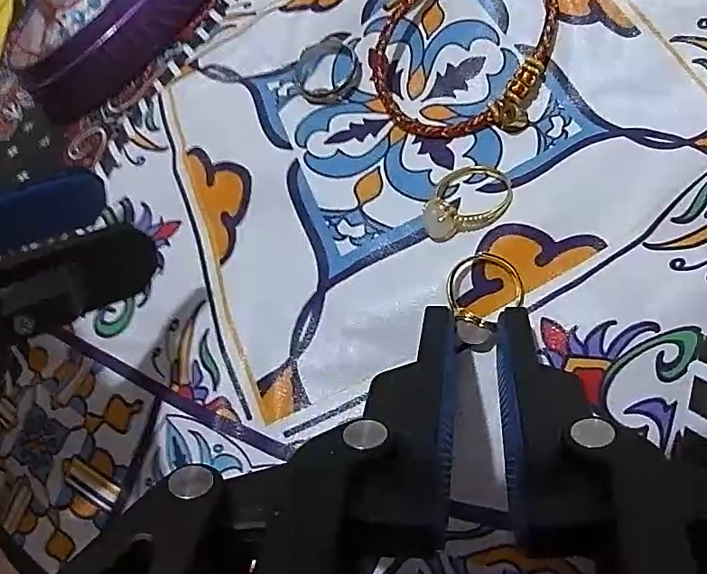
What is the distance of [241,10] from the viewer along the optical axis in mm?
199

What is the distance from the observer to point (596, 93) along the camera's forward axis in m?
0.135

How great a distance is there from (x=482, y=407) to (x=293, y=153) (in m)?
0.091

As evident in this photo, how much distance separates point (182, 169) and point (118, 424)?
0.269 ft

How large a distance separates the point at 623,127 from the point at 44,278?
0.148 meters

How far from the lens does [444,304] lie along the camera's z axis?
0.430 ft

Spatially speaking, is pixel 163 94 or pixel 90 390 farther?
pixel 163 94

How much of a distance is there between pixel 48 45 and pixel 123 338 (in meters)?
0.144

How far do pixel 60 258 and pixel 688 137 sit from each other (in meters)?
0.157

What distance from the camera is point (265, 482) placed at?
0.082m

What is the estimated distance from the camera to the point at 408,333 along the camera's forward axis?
5.18 inches

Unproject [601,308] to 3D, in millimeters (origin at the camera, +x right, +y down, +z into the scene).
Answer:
(55, 6, 117)

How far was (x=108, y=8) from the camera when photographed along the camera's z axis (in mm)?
183

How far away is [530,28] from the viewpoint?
5.71 inches

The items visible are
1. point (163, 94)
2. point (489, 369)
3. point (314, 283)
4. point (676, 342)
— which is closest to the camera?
point (676, 342)

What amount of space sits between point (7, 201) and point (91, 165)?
57 millimetres

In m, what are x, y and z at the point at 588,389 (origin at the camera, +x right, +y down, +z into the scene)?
(0.048, 0.023, 0.108)

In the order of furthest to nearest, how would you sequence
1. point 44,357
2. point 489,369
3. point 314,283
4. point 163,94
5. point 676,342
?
1. point 163,94
2. point 44,357
3. point 314,283
4. point 489,369
5. point 676,342

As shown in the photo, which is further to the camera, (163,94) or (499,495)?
(163,94)

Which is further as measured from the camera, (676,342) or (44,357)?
(44,357)

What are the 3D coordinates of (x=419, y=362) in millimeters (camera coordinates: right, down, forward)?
(12, 14, 105)

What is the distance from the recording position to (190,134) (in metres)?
0.177

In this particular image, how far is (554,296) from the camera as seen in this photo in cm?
12.4
